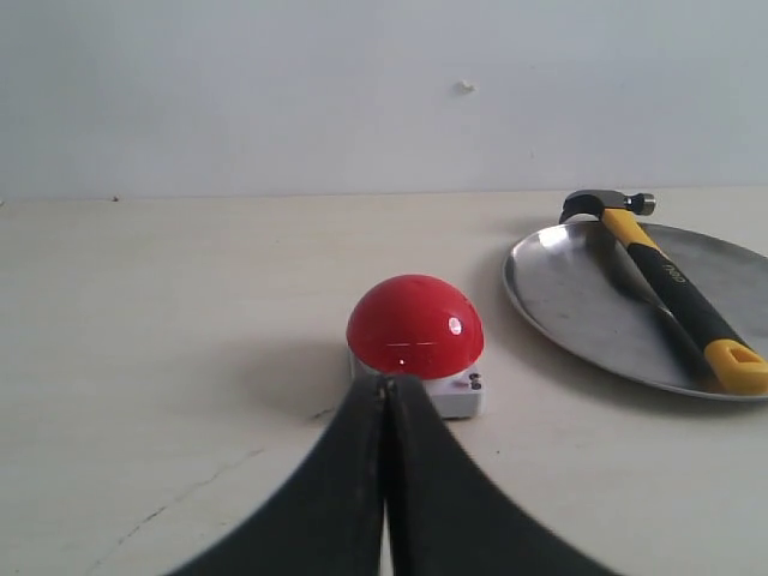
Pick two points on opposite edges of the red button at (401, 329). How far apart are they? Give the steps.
True size ~ 8.2 cm
Edges: (354, 308), (476, 364)
Size in pixels = sqrt((476 - 354)**2 + (364 - 308)**2) = 134 px
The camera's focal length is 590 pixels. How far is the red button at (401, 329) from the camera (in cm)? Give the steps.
Distance = focal length * true size / size in pixels = 590 * 8.2 / 134 = 36.1 cm
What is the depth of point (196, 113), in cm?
62.5
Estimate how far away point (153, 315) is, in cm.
47.6
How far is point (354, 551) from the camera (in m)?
0.062
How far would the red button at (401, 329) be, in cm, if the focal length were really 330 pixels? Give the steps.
Distance = focal length * true size / size in pixels = 330 * 8.2 / 134 = 20.2 cm
